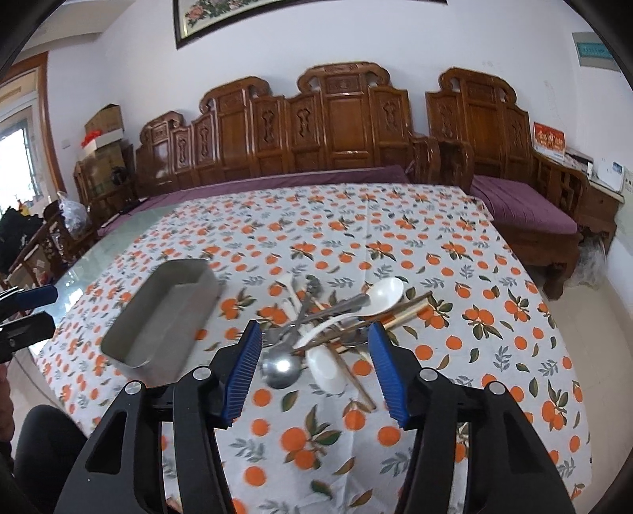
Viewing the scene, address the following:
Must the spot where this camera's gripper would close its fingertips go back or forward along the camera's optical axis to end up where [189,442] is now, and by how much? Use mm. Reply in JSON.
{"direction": "back", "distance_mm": 83}

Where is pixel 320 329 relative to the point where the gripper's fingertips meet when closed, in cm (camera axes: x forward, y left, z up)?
(13.6, -0.4, -3.4)

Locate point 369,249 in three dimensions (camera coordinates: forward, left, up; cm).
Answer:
(42.0, -9.5, 3.0)

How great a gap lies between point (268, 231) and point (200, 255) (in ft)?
0.526

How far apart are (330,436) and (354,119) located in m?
1.389

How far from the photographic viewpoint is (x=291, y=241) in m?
0.476

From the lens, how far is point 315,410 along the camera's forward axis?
0.690 feet

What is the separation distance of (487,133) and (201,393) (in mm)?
1579

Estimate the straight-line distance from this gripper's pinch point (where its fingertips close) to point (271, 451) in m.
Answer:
0.150

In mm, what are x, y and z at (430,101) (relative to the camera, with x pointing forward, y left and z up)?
(1010, -637, 917)

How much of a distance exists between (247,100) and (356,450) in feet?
5.438

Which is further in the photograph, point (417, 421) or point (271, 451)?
point (271, 451)

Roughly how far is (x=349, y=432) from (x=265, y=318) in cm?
18.6

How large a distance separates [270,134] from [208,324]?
131.1cm

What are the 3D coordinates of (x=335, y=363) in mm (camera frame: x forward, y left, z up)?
(241, -21, -101)

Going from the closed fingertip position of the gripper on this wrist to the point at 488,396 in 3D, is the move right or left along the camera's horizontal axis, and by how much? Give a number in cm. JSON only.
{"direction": "right", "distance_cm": 5.7}

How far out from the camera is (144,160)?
5.077 ft

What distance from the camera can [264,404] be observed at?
0.723 feet

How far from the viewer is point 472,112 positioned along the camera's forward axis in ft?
3.106

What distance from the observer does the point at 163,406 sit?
0.061 meters

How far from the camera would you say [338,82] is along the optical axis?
42.60 inches

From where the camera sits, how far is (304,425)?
0.198 m

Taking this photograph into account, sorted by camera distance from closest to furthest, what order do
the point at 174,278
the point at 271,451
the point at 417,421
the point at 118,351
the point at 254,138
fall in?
the point at 417,421
the point at 271,451
the point at 118,351
the point at 174,278
the point at 254,138

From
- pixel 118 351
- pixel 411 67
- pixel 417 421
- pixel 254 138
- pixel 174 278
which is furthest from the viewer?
pixel 254 138

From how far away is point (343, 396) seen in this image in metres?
0.220

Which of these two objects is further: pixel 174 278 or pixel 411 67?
pixel 411 67
